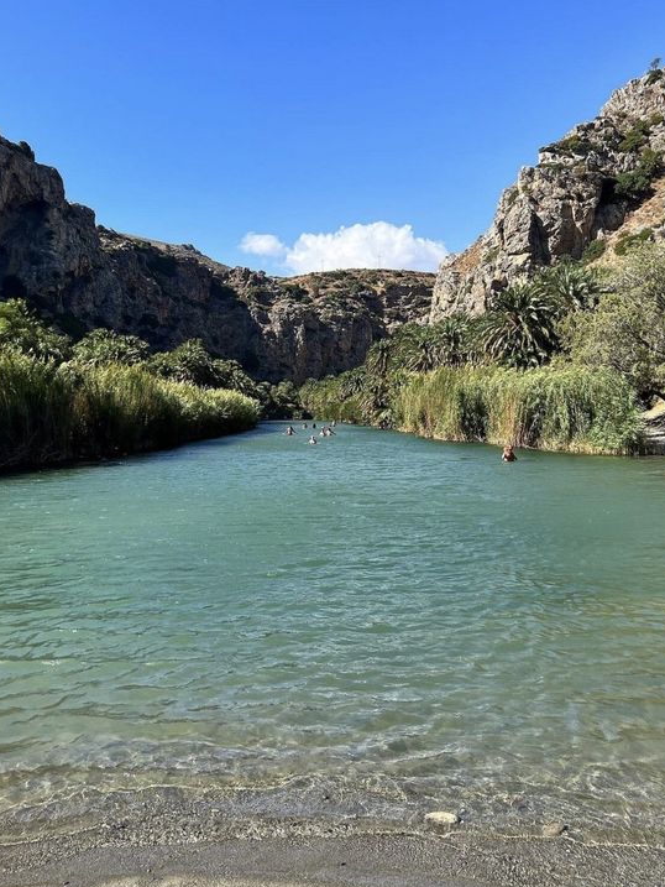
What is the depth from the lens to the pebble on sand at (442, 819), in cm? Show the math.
Edge pixels: (424, 816), (460, 821)
Physical span across the view ≈ 23.0 cm
Span in pixels = √((460 - 424)² + (821 - 816)²) = 36 px
Focal length ≈ 660 px
Distance = focal length × physical span / span in pixels = 660 × 23.0 / 36 = 421.7 cm
